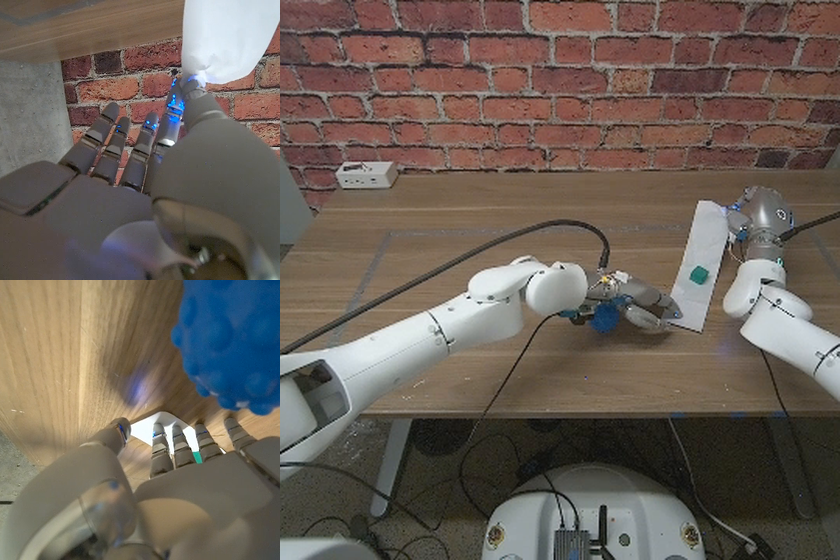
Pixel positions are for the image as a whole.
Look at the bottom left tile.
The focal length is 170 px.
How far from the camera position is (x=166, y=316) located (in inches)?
3.81

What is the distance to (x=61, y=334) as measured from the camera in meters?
0.120

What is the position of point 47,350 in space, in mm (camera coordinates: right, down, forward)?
(-63, -45, 135)

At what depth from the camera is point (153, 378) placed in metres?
0.142

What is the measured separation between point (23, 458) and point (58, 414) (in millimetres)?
703

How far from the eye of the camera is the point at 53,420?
0.241 meters

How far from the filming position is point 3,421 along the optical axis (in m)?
0.269

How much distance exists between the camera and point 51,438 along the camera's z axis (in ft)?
1.000

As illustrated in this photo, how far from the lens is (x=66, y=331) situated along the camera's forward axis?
0.118m

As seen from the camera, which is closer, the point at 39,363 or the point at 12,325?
the point at 12,325

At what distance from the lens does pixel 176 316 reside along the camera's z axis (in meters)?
0.096

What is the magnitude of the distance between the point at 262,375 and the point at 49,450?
39.9 centimetres

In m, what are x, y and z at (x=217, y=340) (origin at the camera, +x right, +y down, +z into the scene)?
(0.021, -0.020, 0.046)

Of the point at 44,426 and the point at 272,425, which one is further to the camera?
the point at 44,426

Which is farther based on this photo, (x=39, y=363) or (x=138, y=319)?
(x=39, y=363)

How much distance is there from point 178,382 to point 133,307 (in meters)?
0.063

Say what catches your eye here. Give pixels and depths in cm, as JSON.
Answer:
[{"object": "knobbly blue rubber ball", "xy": [274, 337], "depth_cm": 3.8}]

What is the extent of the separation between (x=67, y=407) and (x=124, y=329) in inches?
4.93
